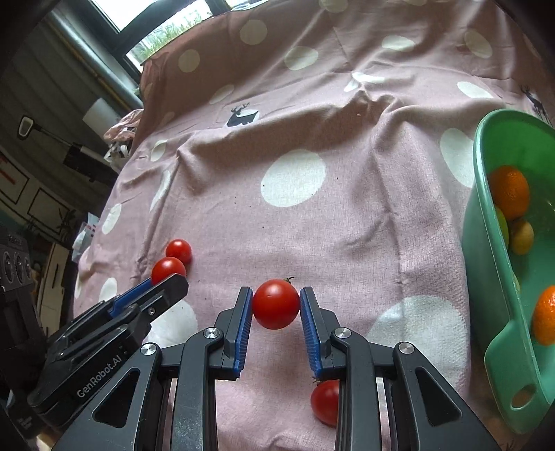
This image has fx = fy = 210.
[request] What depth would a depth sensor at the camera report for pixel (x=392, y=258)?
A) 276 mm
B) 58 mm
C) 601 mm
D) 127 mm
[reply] D) 127 mm
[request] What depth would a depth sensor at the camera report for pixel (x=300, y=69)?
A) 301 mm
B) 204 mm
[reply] A) 301 mm
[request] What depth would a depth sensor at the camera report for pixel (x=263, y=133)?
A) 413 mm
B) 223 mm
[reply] B) 223 mm
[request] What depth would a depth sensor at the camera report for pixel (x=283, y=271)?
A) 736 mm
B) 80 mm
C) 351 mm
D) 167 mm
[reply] D) 167 mm
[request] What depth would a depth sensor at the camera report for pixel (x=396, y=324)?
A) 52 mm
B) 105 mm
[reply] B) 105 mm
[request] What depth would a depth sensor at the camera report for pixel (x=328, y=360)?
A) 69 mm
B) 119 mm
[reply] A) 69 mm
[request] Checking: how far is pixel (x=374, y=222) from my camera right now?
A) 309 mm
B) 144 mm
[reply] B) 144 mm
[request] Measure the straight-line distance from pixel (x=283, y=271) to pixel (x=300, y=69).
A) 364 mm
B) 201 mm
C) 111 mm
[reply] A) 364 mm
